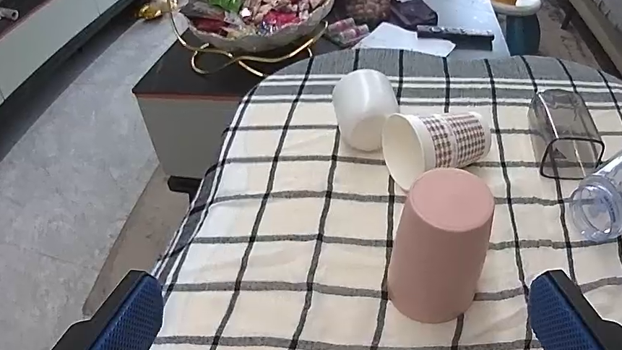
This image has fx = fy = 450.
Which way does the pink cup located at x=444, y=226 travel if it's shoved outward, away from the photo's middle, right or left?
1: right 2: left
1
Using a camera frame where z increases straight out from the lens, is the z value of the patterned paper cup located at x=416, y=142 smaller than that of the pink cup located at x=444, y=226?
1: yes 2: no
2
If you ran a tape measure from the lens to each object, which of the pink cup located at x=444, y=226 or the white cup located at x=364, y=96 would give the smaller reading?
1: the white cup 2: the pink cup
2
